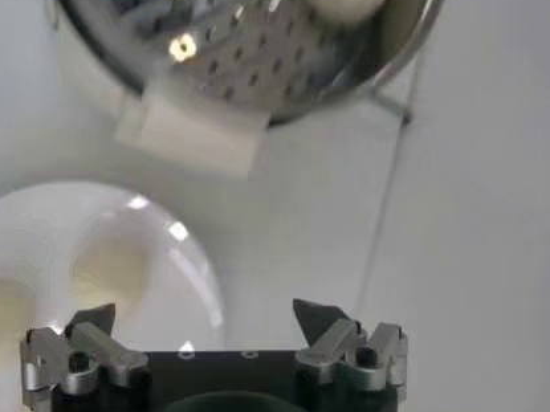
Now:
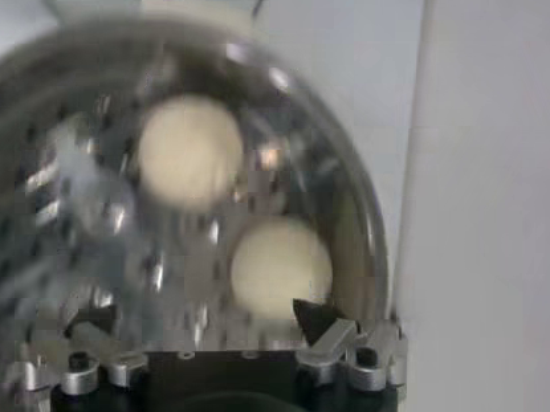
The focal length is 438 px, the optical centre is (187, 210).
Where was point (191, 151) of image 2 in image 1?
out of view
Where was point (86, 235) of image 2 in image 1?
out of view
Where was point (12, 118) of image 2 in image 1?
out of view
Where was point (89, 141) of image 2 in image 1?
out of view
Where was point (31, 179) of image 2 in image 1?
out of view
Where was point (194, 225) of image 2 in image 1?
out of view
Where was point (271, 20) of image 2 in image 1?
out of view
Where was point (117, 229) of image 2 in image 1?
out of view
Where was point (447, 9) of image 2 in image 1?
out of view
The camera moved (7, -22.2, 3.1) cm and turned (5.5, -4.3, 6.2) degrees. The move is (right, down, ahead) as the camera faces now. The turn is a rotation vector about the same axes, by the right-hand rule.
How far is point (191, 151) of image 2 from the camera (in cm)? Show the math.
Match in image 1: out of view, so can't triangulate
Depth by eye ≈ 28.5 cm
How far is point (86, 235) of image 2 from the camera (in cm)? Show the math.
Match in image 1: out of view, so can't triangulate
Depth by eye ≈ 30.9 cm
